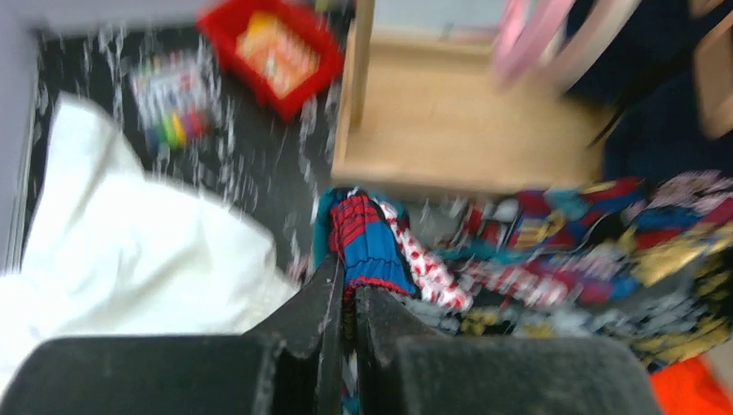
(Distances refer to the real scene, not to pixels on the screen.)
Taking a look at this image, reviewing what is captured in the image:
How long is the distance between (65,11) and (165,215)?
409 millimetres

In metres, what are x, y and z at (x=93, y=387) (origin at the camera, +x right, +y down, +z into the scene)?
(-0.021, 0.014, 0.030)

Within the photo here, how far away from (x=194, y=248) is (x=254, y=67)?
0.813 feet

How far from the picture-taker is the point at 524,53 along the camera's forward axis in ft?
0.536

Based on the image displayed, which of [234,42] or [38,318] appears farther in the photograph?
[234,42]

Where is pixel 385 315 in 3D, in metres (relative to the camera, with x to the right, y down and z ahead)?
(0.004, 0.023, 0.085)

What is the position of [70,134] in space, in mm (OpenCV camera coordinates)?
(-352, -86, 468)

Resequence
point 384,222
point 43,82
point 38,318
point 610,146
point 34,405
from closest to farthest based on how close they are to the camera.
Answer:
1. point 34,405
2. point 384,222
3. point 38,318
4. point 610,146
5. point 43,82

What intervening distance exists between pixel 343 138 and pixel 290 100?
0.100 meters

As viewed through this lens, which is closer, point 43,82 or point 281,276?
point 281,276

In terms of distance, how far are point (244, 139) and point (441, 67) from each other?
0.321 metres

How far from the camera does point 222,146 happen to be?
1.876 feet

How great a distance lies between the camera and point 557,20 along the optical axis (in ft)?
0.487

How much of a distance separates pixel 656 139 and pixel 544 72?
1.457 ft

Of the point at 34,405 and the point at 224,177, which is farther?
the point at 224,177

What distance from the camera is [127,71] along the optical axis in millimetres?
603

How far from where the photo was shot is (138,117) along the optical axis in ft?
1.882

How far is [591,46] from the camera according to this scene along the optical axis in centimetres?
15.1

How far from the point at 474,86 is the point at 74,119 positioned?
54.4 centimetres

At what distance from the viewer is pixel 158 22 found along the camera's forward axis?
63.9cm

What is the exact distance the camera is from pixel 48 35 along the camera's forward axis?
618mm

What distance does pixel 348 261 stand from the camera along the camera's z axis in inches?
4.88

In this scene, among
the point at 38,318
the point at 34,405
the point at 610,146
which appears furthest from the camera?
the point at 610,146
